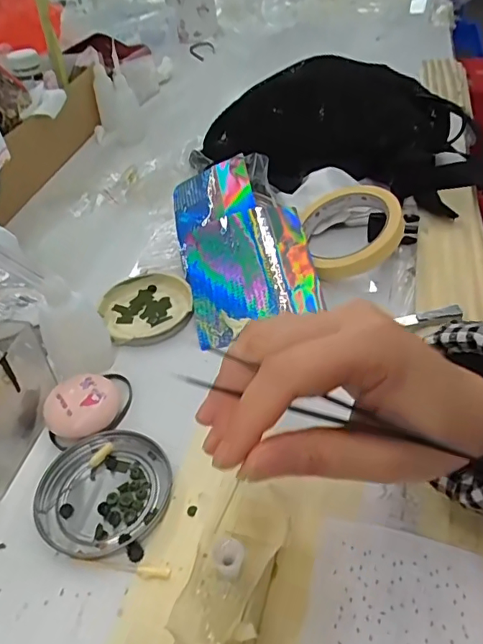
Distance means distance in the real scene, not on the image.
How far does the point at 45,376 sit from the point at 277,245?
21.0 centimetres

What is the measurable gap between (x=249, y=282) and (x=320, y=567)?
227 mm

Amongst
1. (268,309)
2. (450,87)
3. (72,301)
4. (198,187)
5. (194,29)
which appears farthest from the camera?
(194,29)

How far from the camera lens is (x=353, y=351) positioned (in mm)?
192

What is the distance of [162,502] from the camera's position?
30.3cm

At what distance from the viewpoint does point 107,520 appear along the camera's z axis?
29.6cm

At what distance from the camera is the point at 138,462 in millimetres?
325

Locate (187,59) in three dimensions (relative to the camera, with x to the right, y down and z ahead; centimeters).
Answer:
(-11.0, -53.3, 104.0)

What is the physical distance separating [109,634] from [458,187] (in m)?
0.458

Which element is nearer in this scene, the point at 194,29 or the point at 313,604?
the point at 313,604

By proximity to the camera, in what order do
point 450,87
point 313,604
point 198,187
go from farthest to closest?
point 450,87 → point 198,187 → point 313,604

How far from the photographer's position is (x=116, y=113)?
0.698m

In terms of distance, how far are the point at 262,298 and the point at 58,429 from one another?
0.181 metres

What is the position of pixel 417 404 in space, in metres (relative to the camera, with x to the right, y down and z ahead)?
(0.069, 0.032, 0.200)

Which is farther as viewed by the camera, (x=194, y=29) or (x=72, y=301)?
(x=194, y=29)

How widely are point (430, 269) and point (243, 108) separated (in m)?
0.306

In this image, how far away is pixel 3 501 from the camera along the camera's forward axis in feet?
1.036

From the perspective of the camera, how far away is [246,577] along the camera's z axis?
0.782ft

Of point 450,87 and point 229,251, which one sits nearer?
point 229,251

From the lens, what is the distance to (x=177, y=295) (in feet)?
1.435

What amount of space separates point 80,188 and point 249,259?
11.61 inches

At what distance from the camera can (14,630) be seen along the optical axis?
26.0cm

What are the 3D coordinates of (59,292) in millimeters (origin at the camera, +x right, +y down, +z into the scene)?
(-122, -20, 343)
